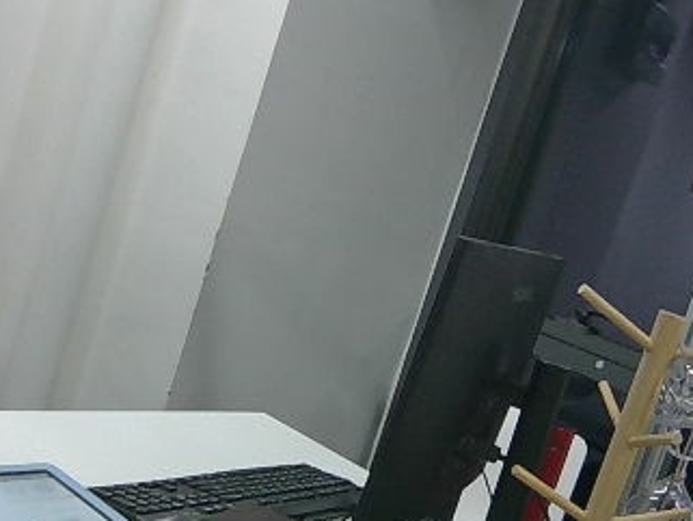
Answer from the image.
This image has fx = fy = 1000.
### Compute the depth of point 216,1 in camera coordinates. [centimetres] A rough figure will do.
Maybe 253 cm.

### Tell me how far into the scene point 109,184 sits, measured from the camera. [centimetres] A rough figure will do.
Around 265 cm.

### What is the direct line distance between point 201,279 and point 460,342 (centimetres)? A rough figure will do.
~151 cm

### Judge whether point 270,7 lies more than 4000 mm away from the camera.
No.

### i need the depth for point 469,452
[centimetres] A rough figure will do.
It's 121 cm away.

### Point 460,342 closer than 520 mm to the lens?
No.

